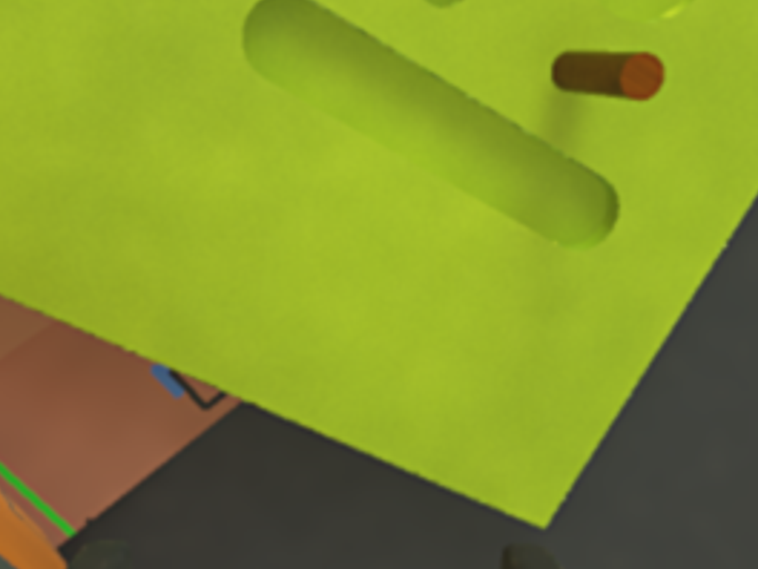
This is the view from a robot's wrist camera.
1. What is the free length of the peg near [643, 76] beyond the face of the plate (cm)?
2.1
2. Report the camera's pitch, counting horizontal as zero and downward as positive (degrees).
67
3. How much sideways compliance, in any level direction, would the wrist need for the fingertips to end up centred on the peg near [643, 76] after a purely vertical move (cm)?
7.5
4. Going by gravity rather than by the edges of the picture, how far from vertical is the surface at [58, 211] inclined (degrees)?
90
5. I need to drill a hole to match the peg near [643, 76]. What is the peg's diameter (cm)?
0.7
